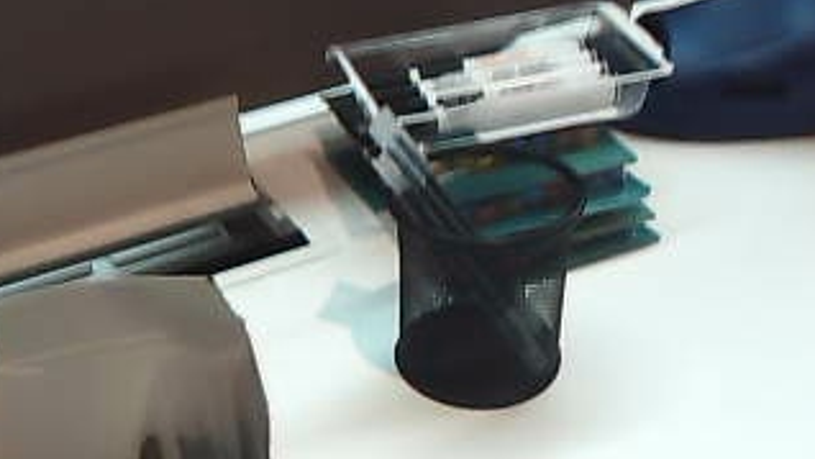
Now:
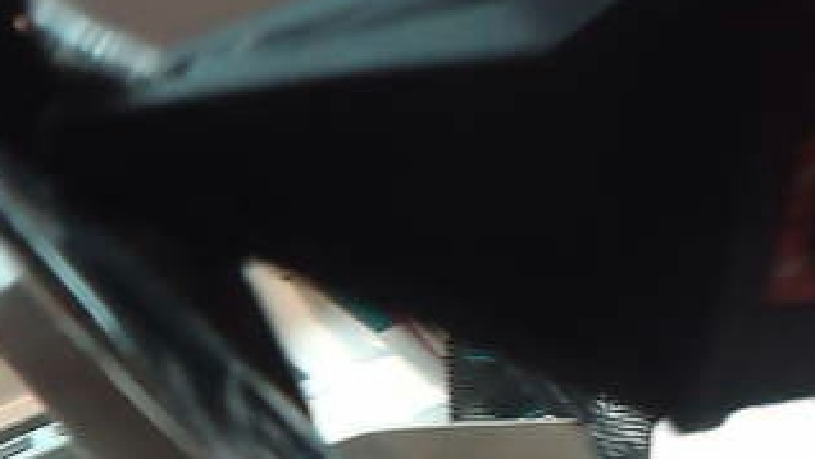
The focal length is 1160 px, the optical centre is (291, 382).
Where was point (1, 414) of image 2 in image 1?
[59, 244]
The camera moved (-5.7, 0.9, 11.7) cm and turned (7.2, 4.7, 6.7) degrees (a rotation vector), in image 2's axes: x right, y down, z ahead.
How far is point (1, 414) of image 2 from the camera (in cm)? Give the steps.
Same point in image 1: (59, 244)
Lens distortion: small
Without the rotation = (59, 244) rotated by (-7.2, -4.7, -6.7) degrees = (-46, 423)
Disparity in x = -46 - 1 = -47 px
Pixels from centre = -46 - 291 = -337 px
Depth = (focal length × move right - pixels from centre × move ahead) / disparity = (1160 × (-5.7) - (-337) × 11.7) / (-47) = (-6612 - (-3942.9)) / (-47) = -2669.1 / (-47) = 56.8 cm
